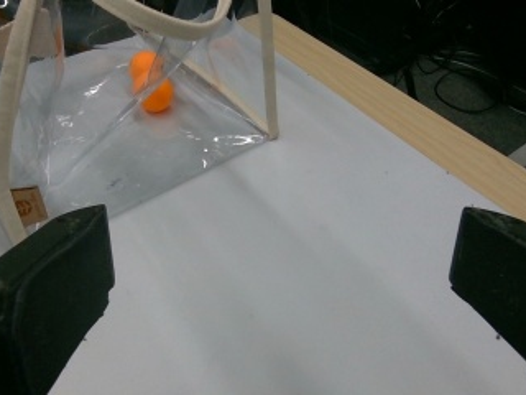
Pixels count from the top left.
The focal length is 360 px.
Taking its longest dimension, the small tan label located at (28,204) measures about 1.1 in.
